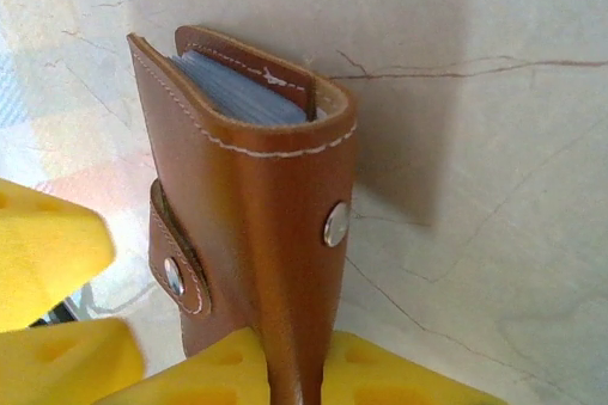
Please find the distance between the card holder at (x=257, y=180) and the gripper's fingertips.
Distance is 48 mm.
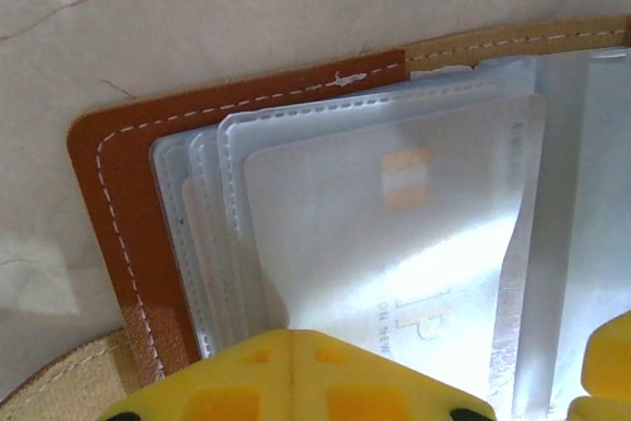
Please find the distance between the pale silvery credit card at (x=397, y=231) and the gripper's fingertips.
Distance is 31 mm.
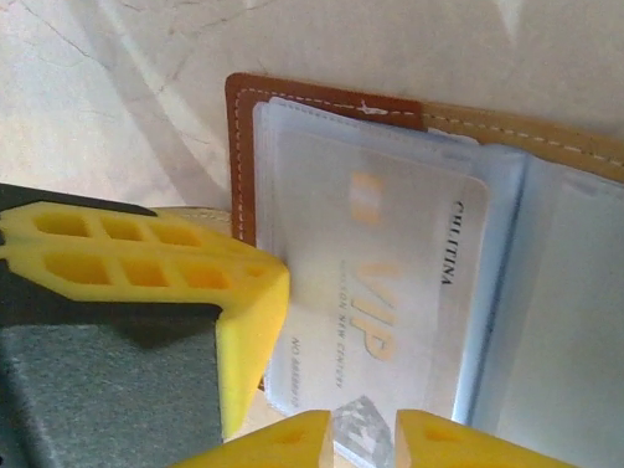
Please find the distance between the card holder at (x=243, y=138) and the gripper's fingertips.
Distance is 82 mm.
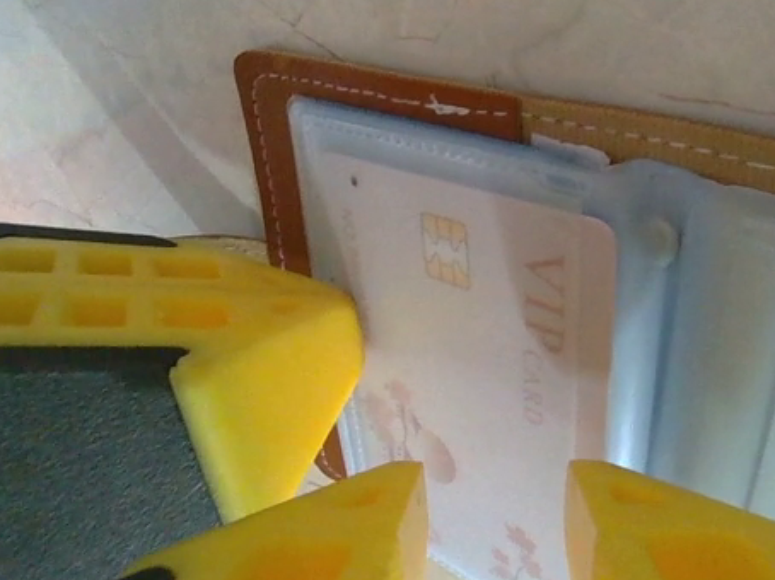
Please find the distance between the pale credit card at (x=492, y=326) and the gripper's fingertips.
Distance is 24 mm.
